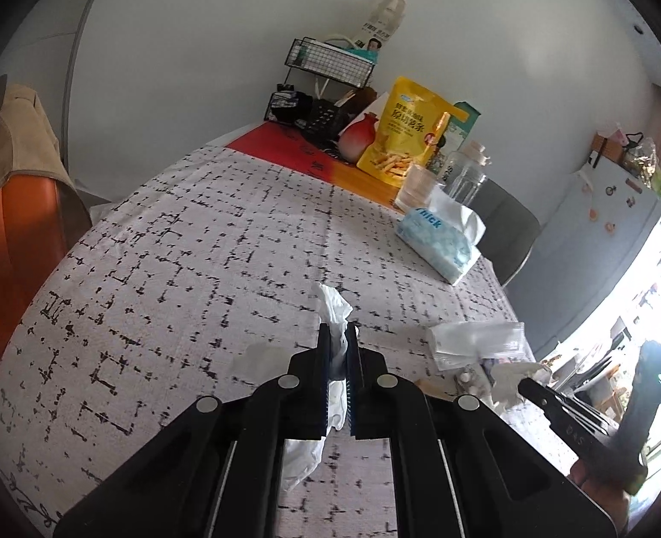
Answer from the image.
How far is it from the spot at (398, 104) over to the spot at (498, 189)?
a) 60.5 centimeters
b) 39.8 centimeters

a

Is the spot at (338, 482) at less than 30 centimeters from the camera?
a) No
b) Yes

b

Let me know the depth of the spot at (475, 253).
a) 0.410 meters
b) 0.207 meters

a

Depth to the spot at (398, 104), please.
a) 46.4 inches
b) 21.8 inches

b

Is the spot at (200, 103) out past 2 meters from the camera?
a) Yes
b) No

b

